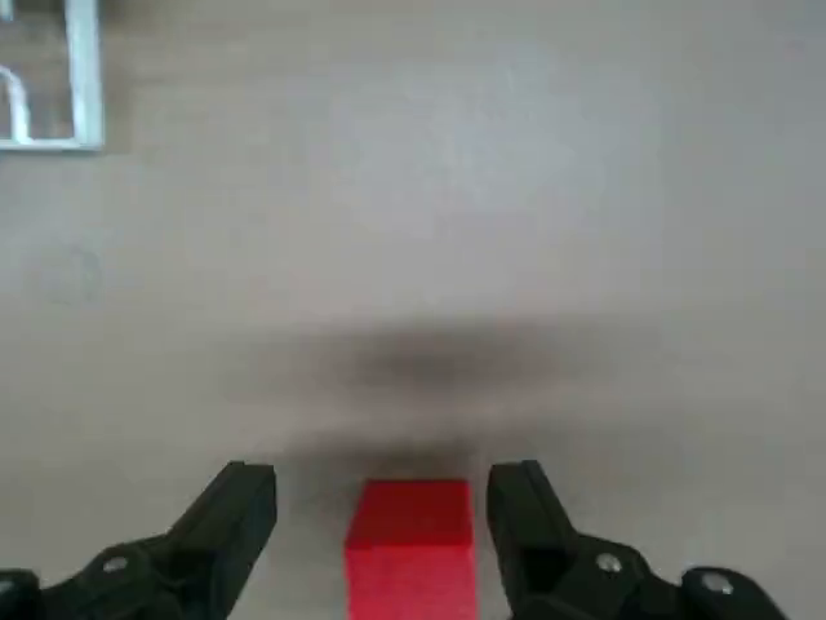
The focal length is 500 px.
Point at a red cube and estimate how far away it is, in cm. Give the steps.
Position in the image: (411, 557)
Edge pixels: (345, 549), (474, 549)
Size in the image = 474 − 345 = 129 px
Real size ≈ 4.6 cm
Depth = focal length × real size / size in the image = 500 × 4.6 / 129 = 17.8 cm
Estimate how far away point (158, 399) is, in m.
0.233
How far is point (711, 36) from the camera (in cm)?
20.2
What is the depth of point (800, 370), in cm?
21.5
